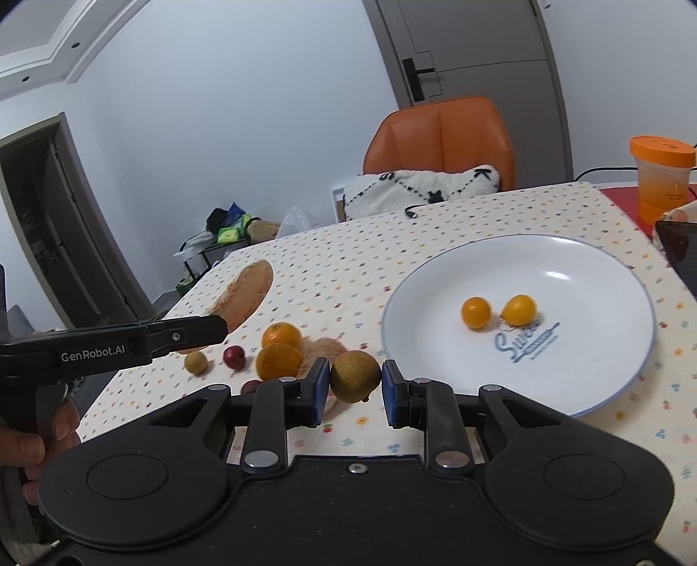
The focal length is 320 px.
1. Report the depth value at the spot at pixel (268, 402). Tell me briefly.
The spot at pixel (268, 402) sits about 81mm away.
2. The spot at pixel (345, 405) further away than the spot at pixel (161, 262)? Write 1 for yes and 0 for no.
0
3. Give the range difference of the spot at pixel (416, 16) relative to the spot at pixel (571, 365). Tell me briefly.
996mm behind.
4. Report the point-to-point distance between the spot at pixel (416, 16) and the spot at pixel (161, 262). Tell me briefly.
2572mm or so.
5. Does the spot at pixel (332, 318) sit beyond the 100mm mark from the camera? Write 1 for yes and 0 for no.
1
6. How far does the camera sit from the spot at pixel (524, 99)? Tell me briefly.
Roughly 1304mm from the viewpoint.
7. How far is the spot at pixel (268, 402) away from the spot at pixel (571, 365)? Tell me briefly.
Estimated: 204mm.
